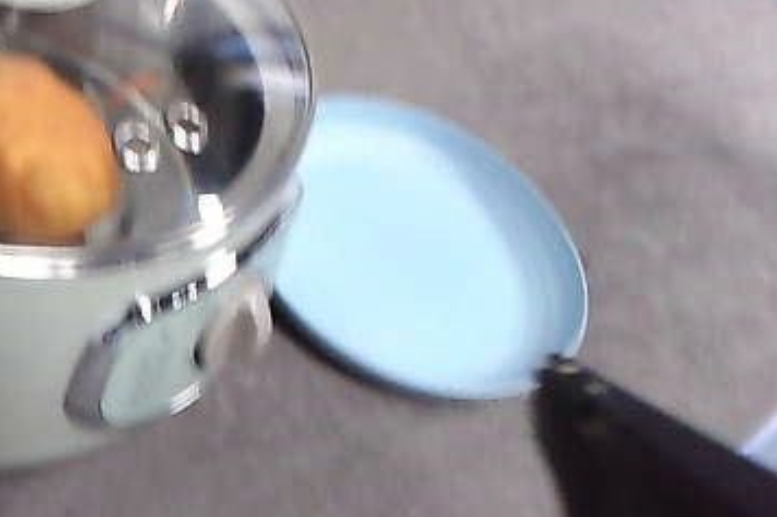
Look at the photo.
How far are the fingers' ends from the golden-brown potato at x=18, y=147? (Unit: centimetres) Number only.
25.6
Lateral shift needed to align the end effector with the blue plate at x=431, y=267? (Unit: centimetres)
right 9.5
Give me the depth of the blue plate at x=431, y=267. (Unit: centimetres) Number only.
53.8
